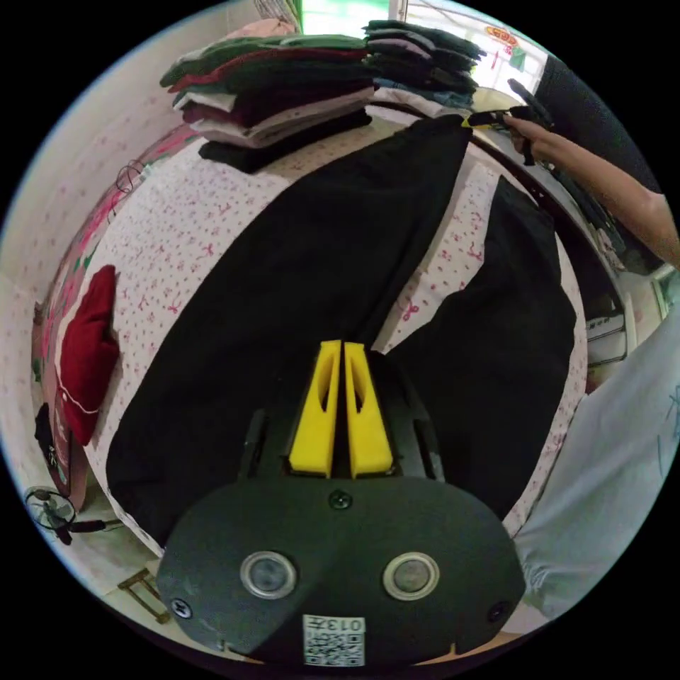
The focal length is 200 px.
Out of pixel 449,190 and pixel 202,420, which is closer in?
pixel 202,420
I'd like the distance from the camera to pixel 419,260. Measure in cm.
20.6
need distance pixel 516,378 to pixel 398,206
Measure in cm.
25.2
Tell me the distance between pixel 202,420 and pixel 449,190. Measure in cm.
44.9
How far off is pixel 516,378 from whoever took this picture? Measure in cm.
17.2
Pixel 292,210 and pixel 419,260: distance? Measure in cm.
16.7
Which one is farther, camera-wise: pixel 499,399 or pixel 292,210?
pixel 292,210
